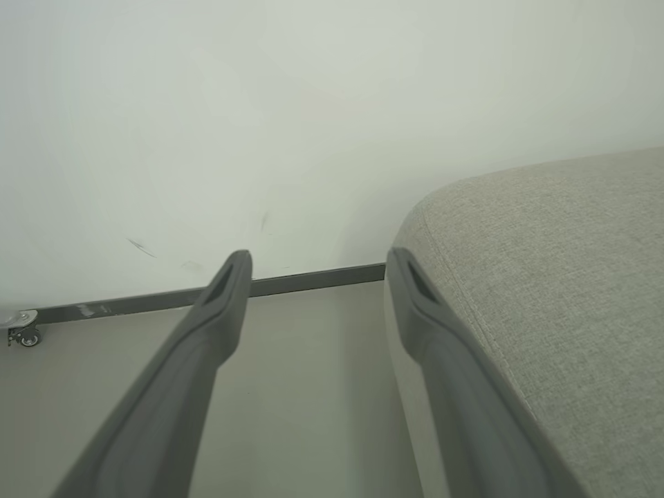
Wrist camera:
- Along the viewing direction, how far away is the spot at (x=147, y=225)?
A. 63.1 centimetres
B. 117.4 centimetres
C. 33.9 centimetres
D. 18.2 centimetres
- A.
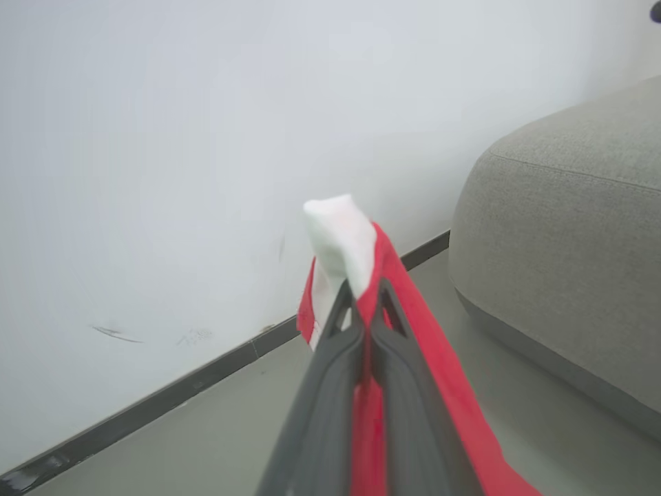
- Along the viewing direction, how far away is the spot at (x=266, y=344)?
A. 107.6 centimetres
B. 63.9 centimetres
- B.
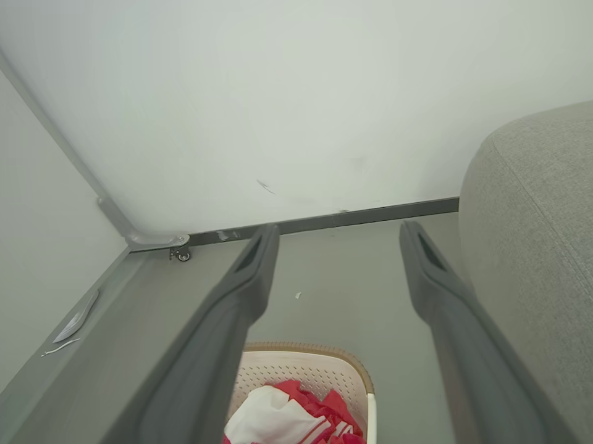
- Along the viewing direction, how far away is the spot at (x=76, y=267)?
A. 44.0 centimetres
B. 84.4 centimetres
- B.
